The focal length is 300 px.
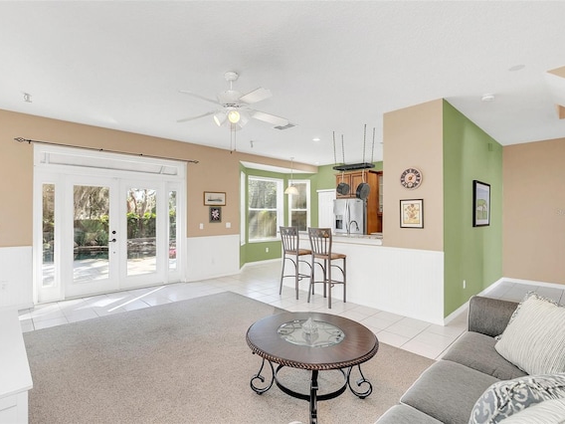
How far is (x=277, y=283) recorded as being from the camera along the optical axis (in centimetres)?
601

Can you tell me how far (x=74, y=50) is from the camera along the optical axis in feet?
8.54

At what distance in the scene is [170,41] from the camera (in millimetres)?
2487

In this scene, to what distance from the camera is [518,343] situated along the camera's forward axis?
1.83m

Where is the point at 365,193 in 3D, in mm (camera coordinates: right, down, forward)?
(1344, -300, 4983)

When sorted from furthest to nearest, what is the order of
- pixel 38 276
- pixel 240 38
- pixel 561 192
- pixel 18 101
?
pixel 561 192 > pixel 38 276 > pixel 18 101 > pixel 240 38

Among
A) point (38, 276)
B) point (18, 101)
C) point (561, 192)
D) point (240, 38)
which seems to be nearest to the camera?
point (240, 38)

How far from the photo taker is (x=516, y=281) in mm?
6107

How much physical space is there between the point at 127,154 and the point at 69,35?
300 cm

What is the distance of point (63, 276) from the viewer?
465 cm

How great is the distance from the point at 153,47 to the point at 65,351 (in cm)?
298

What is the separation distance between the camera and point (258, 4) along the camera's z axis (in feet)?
6.81

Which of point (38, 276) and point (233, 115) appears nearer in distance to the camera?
point (233, 115)

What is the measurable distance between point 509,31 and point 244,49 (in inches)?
82.9

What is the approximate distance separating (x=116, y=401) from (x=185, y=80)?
298 centimetres

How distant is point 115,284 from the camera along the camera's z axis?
5.20 m

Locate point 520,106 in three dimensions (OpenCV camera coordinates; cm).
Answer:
(313, -138, 410)

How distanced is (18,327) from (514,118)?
6158mm

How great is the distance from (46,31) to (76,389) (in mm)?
2807

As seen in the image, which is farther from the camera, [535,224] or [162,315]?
[535,224]

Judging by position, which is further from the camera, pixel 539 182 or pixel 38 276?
pixel 539 182

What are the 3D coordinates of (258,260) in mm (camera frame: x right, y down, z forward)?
(-682, 1323, 8294)

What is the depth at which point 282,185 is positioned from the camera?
8965mm
